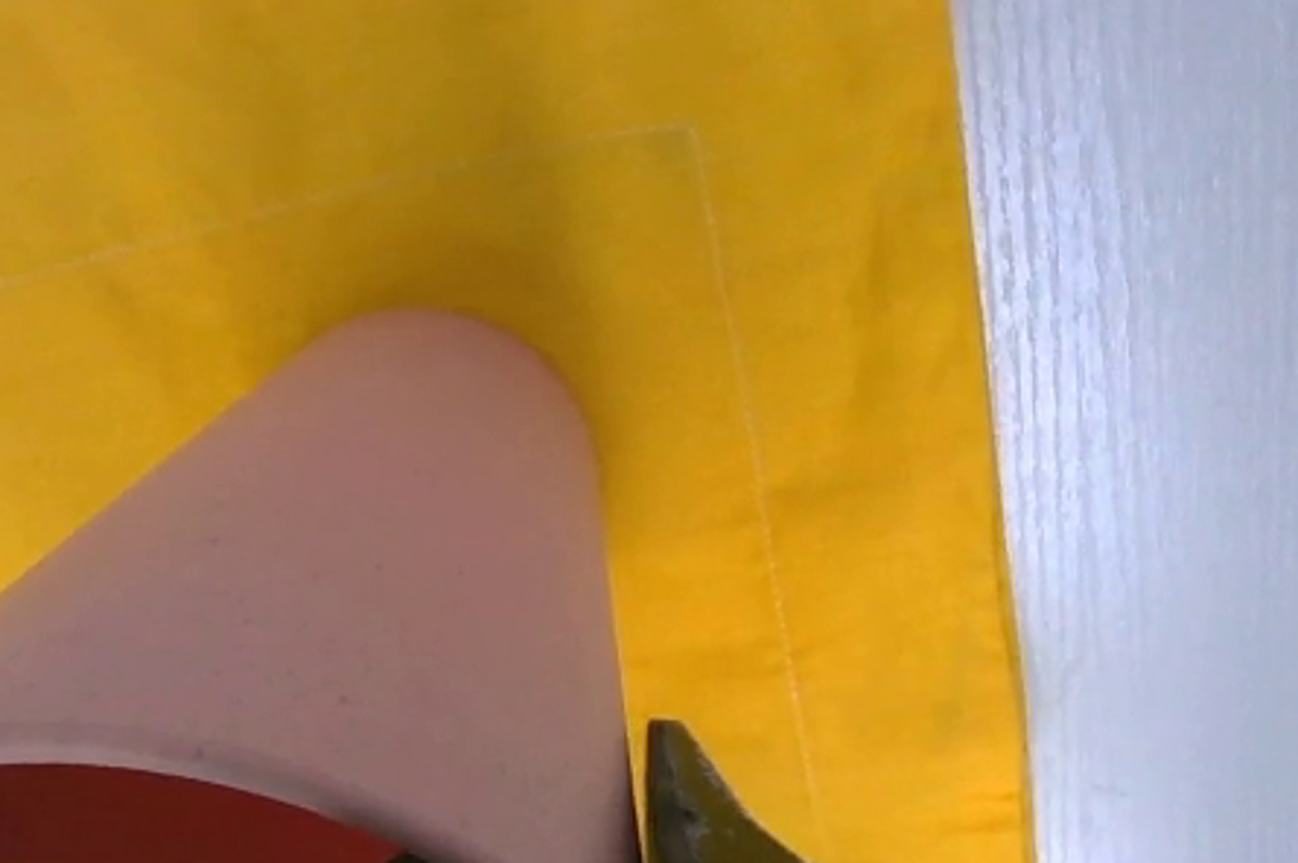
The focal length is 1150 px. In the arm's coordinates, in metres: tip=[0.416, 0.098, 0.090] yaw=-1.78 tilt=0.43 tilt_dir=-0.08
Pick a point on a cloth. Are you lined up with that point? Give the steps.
Cloth: at (138, 167)
Where the gripper would land: (628, 527)
Gap right in the picture ≈ -0.081 m
Gap up in the picture ≈ 0.063 m
Picture right, in the arm's axes = (cos(yaw), sin(yaw)) = (cos(-1.78), sin(-1.78)) = (-0.208, -0.978)
Picture up, in the arm's axes = (-sin(yaw), cos(yaw)) = (0.978, -0.208)
Move = gap right · picture right + gap up · picture up = -0.081 · (-0.208, -0.978) + 0.063 · (0.978, -0.208) = (0.078, 0.066) m
Target = tip + move = (0.416, 0.098) + (0.078, 0.066) = (0.494, 0.164) m
Length of the move = √(0.078² + 0.066²) = 0.102 m
Lined up (within 0.02 m)? 0.102 ≥ 0.02, so no
